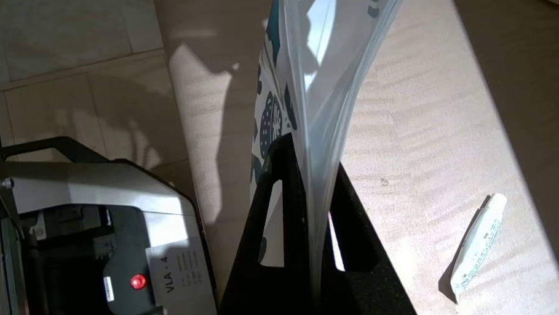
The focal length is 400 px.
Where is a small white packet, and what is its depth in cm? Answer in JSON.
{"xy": [483, 231], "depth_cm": 24.0}
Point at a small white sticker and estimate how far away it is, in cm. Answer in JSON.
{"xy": [106, 278], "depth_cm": 69.3}
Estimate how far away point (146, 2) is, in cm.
113.7
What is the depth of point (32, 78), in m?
1.029
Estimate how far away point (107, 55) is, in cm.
107.5
